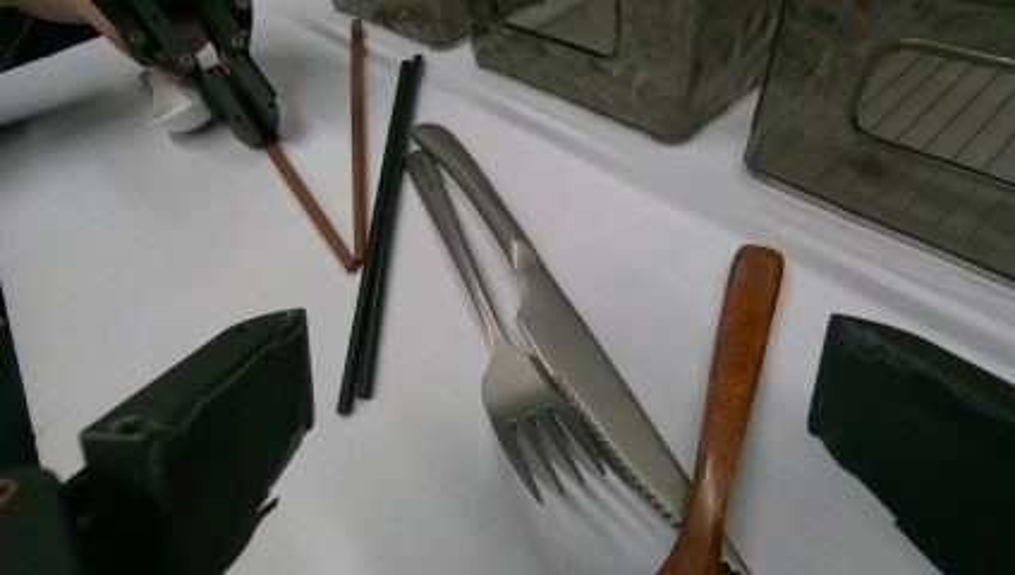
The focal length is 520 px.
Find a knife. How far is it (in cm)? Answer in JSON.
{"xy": [590, 384], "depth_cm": 15.8}
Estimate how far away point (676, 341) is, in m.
0.17
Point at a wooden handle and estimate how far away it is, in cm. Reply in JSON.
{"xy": [755, 274], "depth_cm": 17.2}
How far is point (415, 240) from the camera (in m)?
0.22
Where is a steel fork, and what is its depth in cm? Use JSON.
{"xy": [530, 413], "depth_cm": 15.7}
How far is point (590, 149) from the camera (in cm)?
24.0
